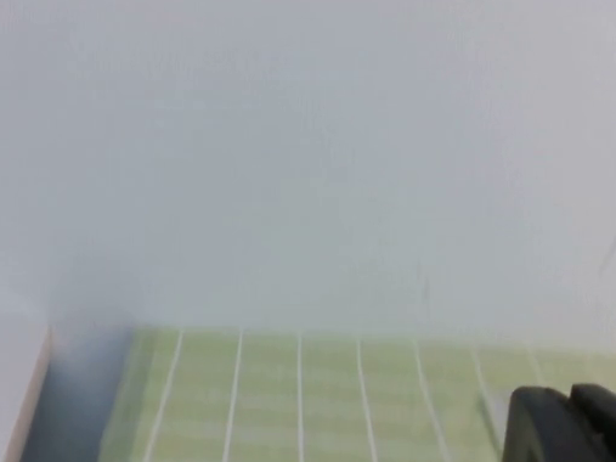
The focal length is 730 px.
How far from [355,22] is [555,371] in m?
0.323

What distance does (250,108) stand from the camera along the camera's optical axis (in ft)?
1.754

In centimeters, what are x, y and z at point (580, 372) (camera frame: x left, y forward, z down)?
(-22.2, 61.3, 11.6)

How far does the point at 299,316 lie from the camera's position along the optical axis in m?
0.613

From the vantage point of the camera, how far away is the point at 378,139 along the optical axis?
1.819 feet

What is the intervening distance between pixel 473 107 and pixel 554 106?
6.0cm

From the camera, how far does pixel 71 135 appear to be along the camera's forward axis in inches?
20.92

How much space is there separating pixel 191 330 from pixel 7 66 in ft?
0.803

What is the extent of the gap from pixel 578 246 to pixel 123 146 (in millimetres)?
366

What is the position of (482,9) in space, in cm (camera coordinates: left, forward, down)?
(-11.9, 52.0, -15.1)

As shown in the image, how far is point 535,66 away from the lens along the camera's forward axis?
54.2 centimetres

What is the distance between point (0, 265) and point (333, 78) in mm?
294

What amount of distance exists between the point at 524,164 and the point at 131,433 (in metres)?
0.348

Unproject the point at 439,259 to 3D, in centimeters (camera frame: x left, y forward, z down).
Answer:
(-10.6, 60.3, 2.3)

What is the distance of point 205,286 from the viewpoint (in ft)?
1.948

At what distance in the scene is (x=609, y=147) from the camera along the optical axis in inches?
22.56

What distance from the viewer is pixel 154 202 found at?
0.560 m

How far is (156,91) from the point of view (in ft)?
1.715
